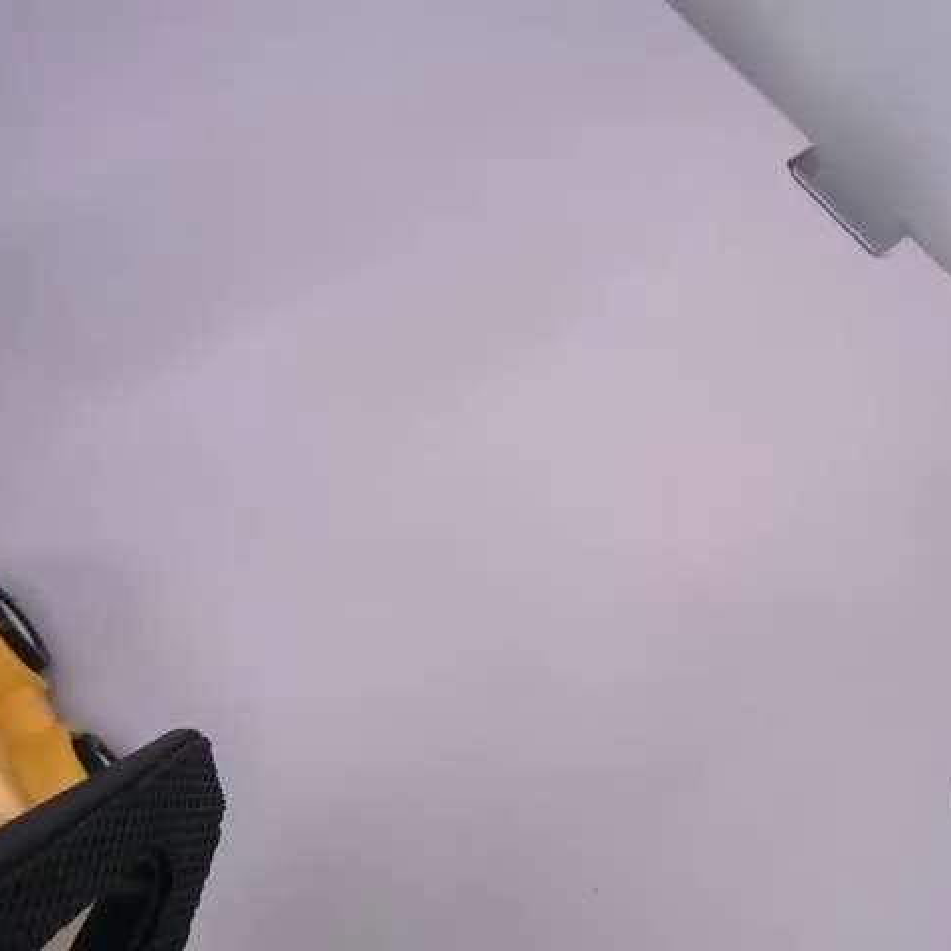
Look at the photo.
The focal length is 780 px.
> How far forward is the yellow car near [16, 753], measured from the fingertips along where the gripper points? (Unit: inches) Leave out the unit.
2.4
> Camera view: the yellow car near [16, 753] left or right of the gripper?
left
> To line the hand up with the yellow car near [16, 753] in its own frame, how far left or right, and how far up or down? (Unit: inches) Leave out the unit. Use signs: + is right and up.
(-5.2, -2.4)
